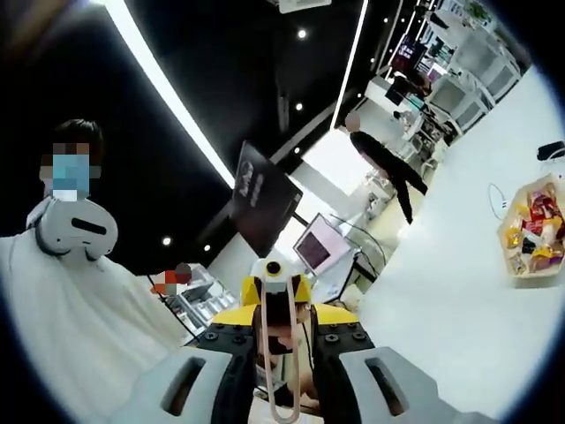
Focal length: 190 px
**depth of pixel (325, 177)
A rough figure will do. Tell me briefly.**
Pixel (325, 177) sits 202 inches from the camera.

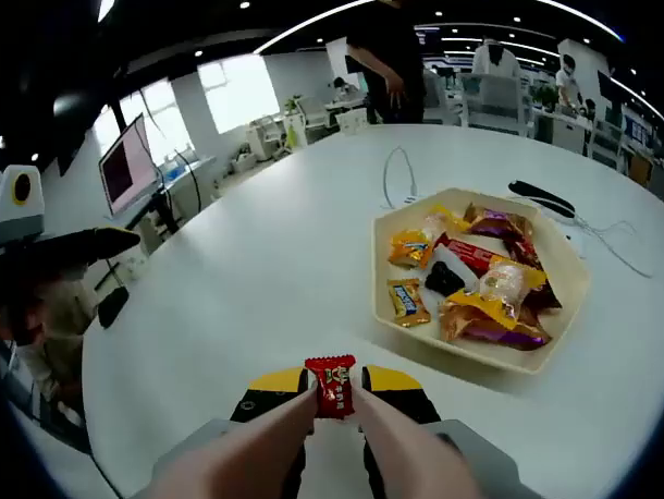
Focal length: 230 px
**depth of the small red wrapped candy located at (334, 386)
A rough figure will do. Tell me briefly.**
The small red wrapped candy located at (334, 386) sits 4 inches from the camera.

